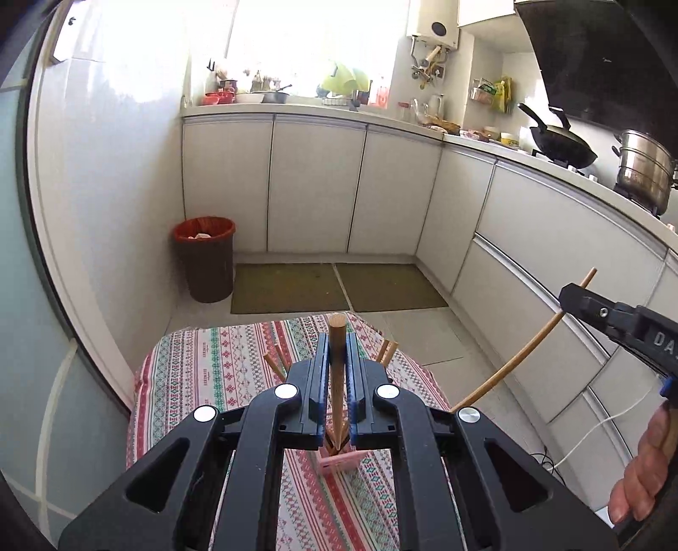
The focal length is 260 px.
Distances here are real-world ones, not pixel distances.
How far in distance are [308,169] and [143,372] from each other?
0.970m

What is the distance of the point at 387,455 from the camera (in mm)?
358

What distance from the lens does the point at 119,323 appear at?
48.2 centimetres

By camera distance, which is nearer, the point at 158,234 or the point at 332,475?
the point at 332,475

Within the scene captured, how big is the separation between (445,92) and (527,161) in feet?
3.696

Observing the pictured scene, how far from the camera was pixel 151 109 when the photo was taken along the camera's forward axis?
1.685 ft

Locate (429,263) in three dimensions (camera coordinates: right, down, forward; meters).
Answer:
(0.472, -0.071, 1.306)

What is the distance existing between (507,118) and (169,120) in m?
1.778

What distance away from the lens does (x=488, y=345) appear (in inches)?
35.63

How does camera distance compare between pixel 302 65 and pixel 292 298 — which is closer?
pixel 292 298

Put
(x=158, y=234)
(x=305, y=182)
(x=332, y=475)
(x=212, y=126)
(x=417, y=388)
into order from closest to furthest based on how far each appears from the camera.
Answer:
(x=332, y=475) → (x=417, y=388) → (x=158, y=234) → (x=212, y=126) → (x=305, y=182)

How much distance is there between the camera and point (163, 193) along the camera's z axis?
2.496ft

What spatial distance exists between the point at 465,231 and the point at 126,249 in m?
1.223

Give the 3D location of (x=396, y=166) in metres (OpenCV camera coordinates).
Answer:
(0.268, -0.518, 1.127)

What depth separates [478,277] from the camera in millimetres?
947

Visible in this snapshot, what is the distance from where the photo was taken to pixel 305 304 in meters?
1.087

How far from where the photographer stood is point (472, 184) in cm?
94.5

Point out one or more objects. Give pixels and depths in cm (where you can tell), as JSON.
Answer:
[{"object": "red liner", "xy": [189, 229], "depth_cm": 95.9}, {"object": "wok", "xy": [559, 144]}, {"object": "pink utensil holder", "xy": [339, 462], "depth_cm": 29.0}]
